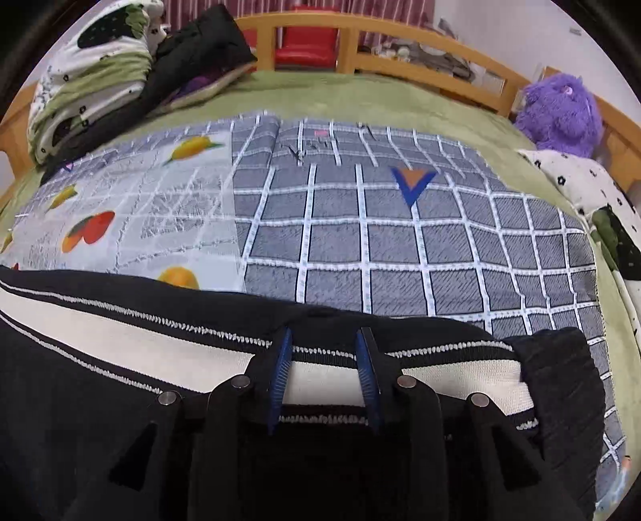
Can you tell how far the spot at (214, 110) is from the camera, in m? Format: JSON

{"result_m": 0.381}

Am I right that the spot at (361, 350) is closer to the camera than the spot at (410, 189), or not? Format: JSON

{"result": true}

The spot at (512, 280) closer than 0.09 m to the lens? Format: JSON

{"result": false}

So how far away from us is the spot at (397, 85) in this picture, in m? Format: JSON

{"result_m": 0.583}

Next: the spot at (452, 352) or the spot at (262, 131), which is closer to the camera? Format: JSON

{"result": "spot at (452, 352)"}

